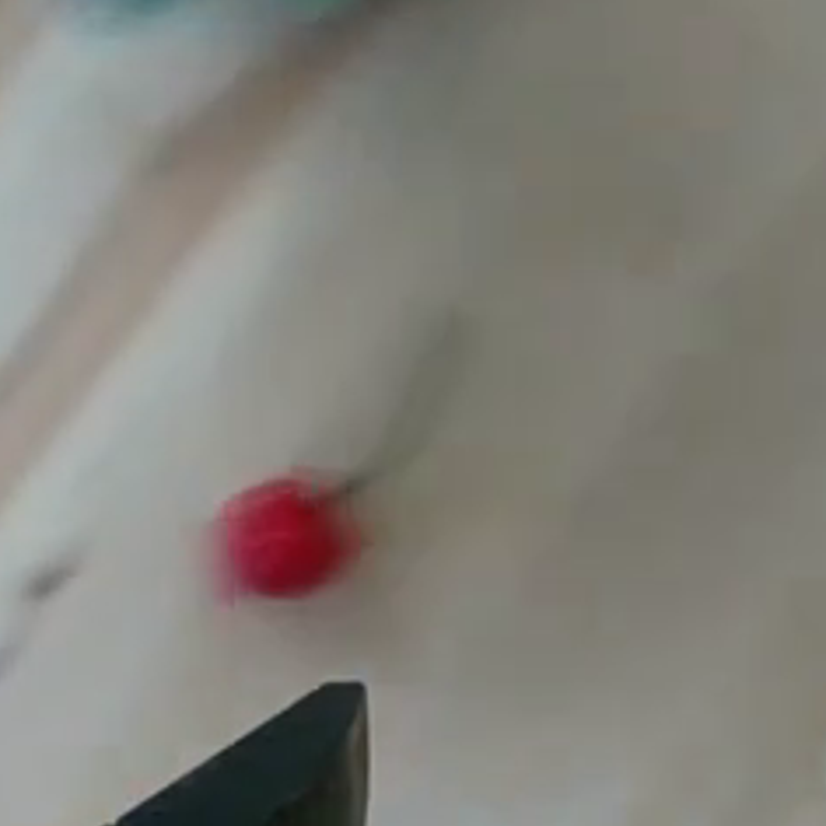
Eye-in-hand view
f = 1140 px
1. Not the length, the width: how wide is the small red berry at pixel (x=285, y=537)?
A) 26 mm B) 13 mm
A
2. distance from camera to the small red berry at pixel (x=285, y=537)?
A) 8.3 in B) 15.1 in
A
